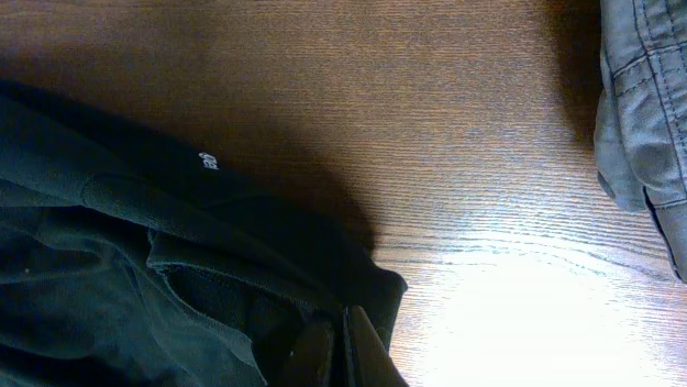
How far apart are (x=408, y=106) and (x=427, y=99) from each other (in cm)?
1.2

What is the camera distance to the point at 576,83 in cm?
20.3

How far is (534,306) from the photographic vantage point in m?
0.245

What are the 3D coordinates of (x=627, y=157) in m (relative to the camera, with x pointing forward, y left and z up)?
(0.167, -0.132, 0.017)

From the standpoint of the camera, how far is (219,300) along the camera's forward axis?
0.683 ft

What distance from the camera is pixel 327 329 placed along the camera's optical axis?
3.03 inches

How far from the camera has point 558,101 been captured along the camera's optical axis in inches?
8.16

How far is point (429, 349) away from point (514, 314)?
0.217 ft

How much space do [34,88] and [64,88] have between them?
2.3 cm

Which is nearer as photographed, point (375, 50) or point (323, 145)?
point (375, 50)

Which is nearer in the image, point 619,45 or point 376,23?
point 619,45

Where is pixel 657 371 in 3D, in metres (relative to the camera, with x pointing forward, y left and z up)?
(0.245, -0.214, -0.121)

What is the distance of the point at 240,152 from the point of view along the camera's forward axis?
245 millimetres

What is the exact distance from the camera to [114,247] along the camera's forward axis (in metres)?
0.253

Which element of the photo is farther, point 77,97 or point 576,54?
point 77,97

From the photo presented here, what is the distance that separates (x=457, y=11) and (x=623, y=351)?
0.249 metres

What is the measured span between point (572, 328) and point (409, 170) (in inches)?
6.19

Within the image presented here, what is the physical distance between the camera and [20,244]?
0.905 ft

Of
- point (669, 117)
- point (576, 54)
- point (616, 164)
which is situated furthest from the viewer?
point (576, 54)

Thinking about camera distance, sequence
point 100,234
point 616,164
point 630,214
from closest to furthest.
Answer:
1. point 616,164
2. point 630,214
3. point 100,234

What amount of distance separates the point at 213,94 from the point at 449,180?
16.5cm

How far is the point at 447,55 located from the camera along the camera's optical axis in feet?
0.687

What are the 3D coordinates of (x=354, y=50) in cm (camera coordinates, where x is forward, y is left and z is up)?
(21.6, -0.7, 8.7)
